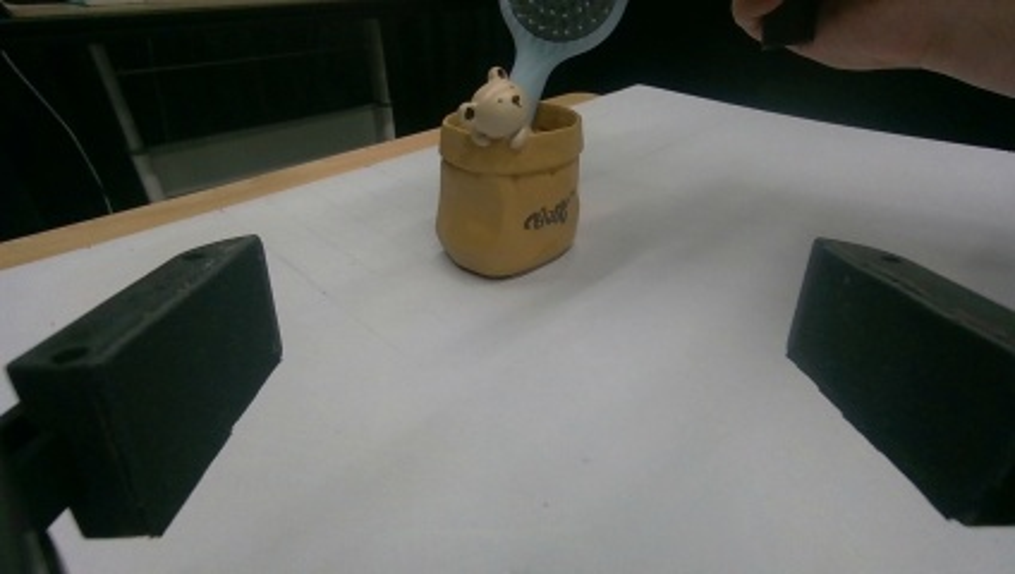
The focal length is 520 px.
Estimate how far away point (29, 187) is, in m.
1.300
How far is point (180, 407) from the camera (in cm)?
6.5
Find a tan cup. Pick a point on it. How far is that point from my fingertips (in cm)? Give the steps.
Where the fingertips would meet: pixel (531, 265), depth ≈ 10.8 cm
Tan cup: pixel (508, 187), depth ≈ 25.9 cm
Forward = object depth - fingertip depth = 25.9 - 10.8 = 15.1 cm
Right of the fingertips ≈ -0.5 cm
Down from the fingertips ≈ -4.5 cm
Total distance = √(forward² + right² + down²) = √(15.1² + (-0.5)² + (-4.5)²) = 15.8 cm
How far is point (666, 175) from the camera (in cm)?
41.4
